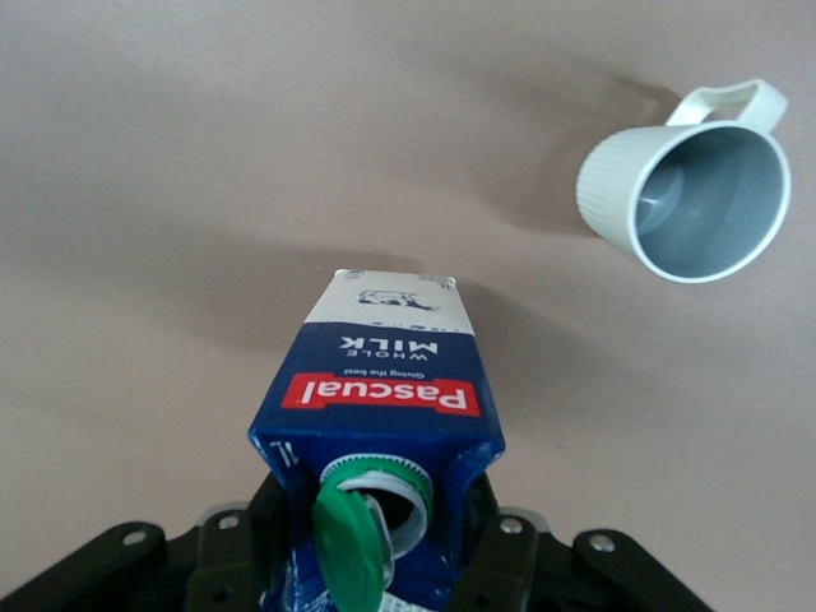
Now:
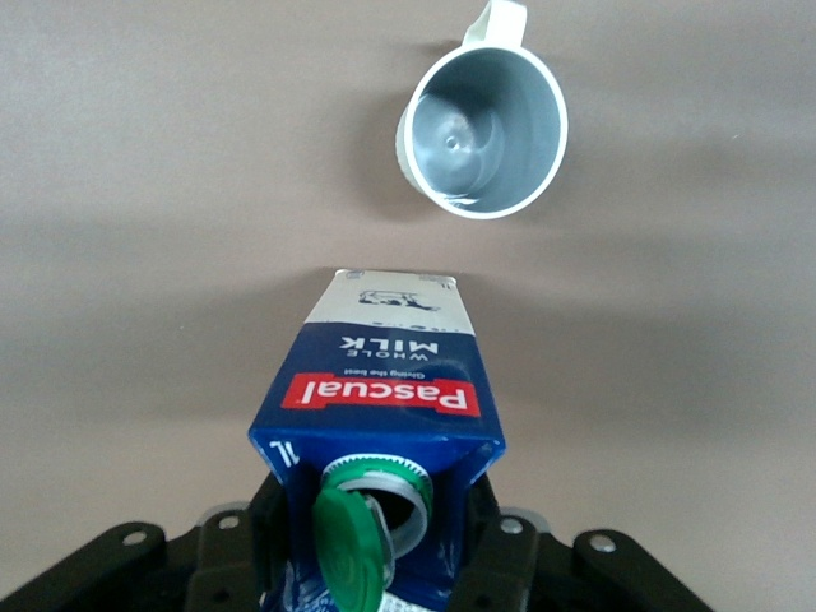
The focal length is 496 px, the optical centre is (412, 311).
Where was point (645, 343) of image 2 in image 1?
[722, 421]
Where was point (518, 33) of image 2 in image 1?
[772, 121]
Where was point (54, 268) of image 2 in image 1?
[224, 176]
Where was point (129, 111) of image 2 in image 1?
[350, 55]
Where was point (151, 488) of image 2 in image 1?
[231, 403]
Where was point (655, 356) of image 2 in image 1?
[726, 435]
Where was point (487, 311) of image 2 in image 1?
[596, 346]
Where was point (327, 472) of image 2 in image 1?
moved
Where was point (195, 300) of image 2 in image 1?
[340, 248]
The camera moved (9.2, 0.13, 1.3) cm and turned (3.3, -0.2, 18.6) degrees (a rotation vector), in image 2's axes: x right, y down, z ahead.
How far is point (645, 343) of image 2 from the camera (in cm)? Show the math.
Match in image 1: (722, 421)
Lens distortion: small
With the camera's turn undone = (722, 421) rotated by (-3.3, 0.2, -18.6) degrees = (751, 344)
Disparity in x = 751 − 645 = 106 px
Pixels from centre = 751 − 412 = 339 px
Depth = (focal length × move right − pixels from centre × move ahead) ÷ disparity = (496 × 9.2 − 339 × 1.3) ÷ 106 = (4563.2 − 440.7) ÷ 106 = 4122.5 ÷ 106 = 38.9 cm
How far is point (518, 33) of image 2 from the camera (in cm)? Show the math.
Match in image 1: (772, 121)
Lens distortion: small
With the camera's turn undone = (772, 121) rotated by (-3.3, 0.2, -18.6) degrees = (692, 51)
Disparity in x = 692 − 518 = 174 px
Pixels from centre = 692 − 412 = 280 px
Depth = (focal length × move right − pixels from centre × move ahead) ÷ disparity = (496 × 9.2 − 280 × 1.3) ÷ 174 = (4563.2 − 364) ÷ 174 = 4199.2 ÷ 174 = 24.1 cm
